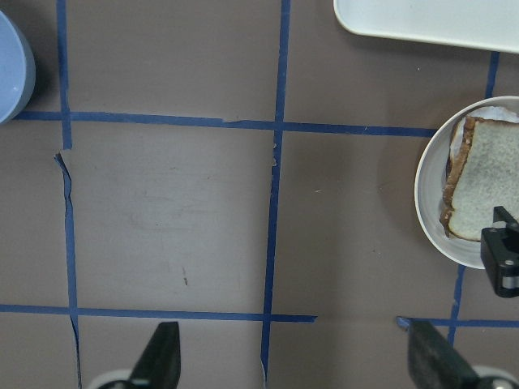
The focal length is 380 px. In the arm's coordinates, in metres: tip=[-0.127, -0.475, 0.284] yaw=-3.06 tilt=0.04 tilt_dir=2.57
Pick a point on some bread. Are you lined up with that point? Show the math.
Bread: pixel (483, 161)
Spot straight below the gripper: (265, 210)
Error right in the image ~ 0.237 m
Error up in the image ~ 0.054 m
Image right, in the arm's axes = (cos(yaw), sin(yaw)) = (cos(-3.06), sin(-3.06)) = (-0.997, -0.082)
Image up, in the arm's axes = (-sin(yaw), cos(yaw)) = (0.082, -0.997)
Move = error right * image right + error up * image up = 0.237 * (-0.997, -0.082) + 0.054 * (0.082, -0.997) = (-0.232, -0.073) m
Goal = tip + move = (-0.127, -0.475) + (-0.232, -0.073) = (-0.359, -0.548) m
Length of the move = sqrt((-0.232)**2 + (-0.073)**2) = 0.243 m
Lined up (within 0.02 m)? 0.243 >= 0.02, so no
